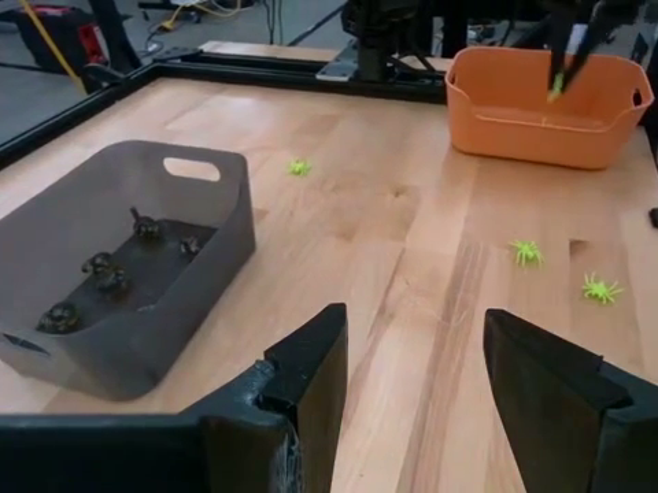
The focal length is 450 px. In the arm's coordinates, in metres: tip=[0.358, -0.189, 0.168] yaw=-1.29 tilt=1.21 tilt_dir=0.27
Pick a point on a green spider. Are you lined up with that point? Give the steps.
Green spider: pixel (601, 292)
Going straight down, the gripper lands: below the picture
Error right in the picture ≈ 0.176 m
Error up in the picture ≈ 0.172 m
Picture right, in the arm's axes = (cos(yaw), sin(yaw)) = (cos(-1.29), sin(-1.29)) = (0.277, -0.961)
Picture up, in the arm's axes = (-sin(yaw), cos(yaw)) = (0.961, 0.277)
Move = error right × picture right + error up × picture up = 0.176 × (0.277, -0.961) + 0.172 × (0.961, 0.277) = (0.214, -0.121) m
Goal = tip + move = (0.358, -0.189) + (0.214, -0.121) = (0.572, -0.310) m
Length of the move = √(0.214² + (-0.121)²) = 0.246 m
Lined up (within 0.02 m)? 0.246 ≥ 0.02, so no
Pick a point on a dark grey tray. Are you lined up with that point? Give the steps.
Dark grey tray: pixel (0, 281)
Going straight down, the gripper lands: below the picture
Error right in the picture ≈ -0.266 m
Error up in the picture ≈ 0.151 m
Picture right, in the arm's axes = (cos(yaw), sin(yaw)) = (cos(-1.29), sin(-1.29)) = (0.277, -0.961)
Picture up, in the arm's axes = (-sin(yaw), cos(yaw)) = (0.961, 0.277)
Move = error right × picture right + error up × picture up = -0.266 × (0.277, -0.961) + 0.151 × (0.961, 0.277) = (0.071, 0.297) m
Goal = tip + move = (0.358, -0.189) + (0.071, 0.297) = (0.429, 0.108) m
Length of the move = √(0.071² + 0.297²) = 0.305 m
Lined up (within 0.02 m)? 0.305 ≥ 0.02, so no
